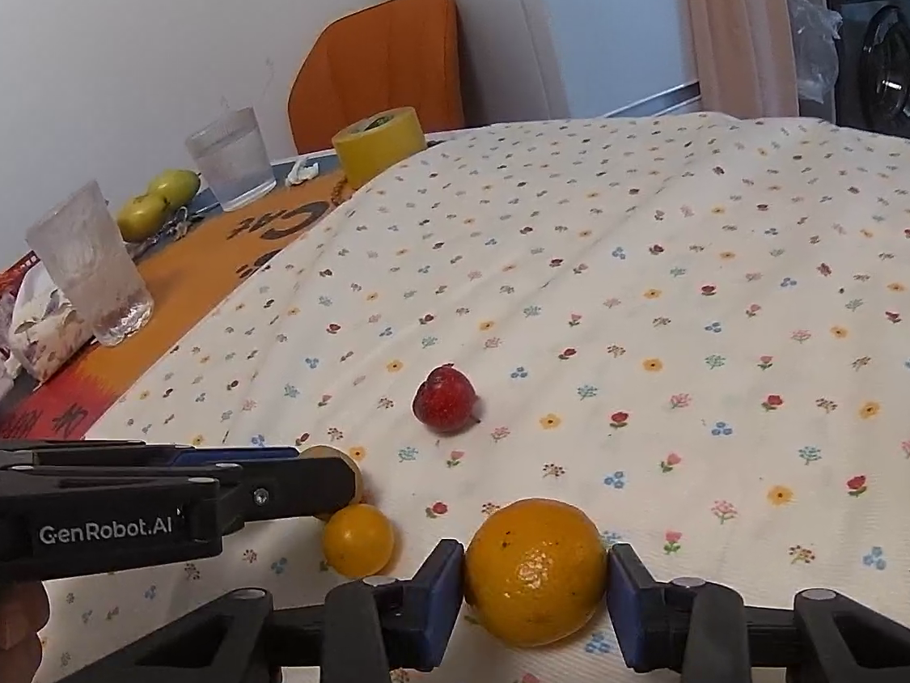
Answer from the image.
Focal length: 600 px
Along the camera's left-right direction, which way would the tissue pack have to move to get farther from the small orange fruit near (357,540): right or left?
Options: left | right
left

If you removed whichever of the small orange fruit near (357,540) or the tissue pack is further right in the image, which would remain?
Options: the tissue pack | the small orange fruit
the tissue pack

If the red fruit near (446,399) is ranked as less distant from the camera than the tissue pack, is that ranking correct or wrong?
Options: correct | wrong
correct

